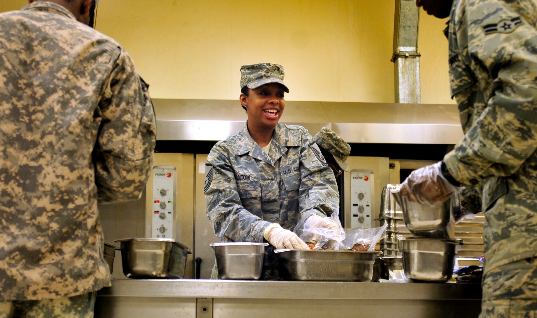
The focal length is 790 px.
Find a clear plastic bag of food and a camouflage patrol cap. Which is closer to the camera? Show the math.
Clear plastic bag of food: at (320, 231), depth ~ 290.1 cm
Camouflage patrol cap: at (261, 75), depth ~ 345.9 cm
Depths: 290.1 < 345.9
Closer to the camera: clear plastic bag of food
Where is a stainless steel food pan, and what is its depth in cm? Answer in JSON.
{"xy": [326, 265], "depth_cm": 253.5}
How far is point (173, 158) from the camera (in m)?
4.559
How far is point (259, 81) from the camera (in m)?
3.439
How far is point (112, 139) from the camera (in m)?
2.284
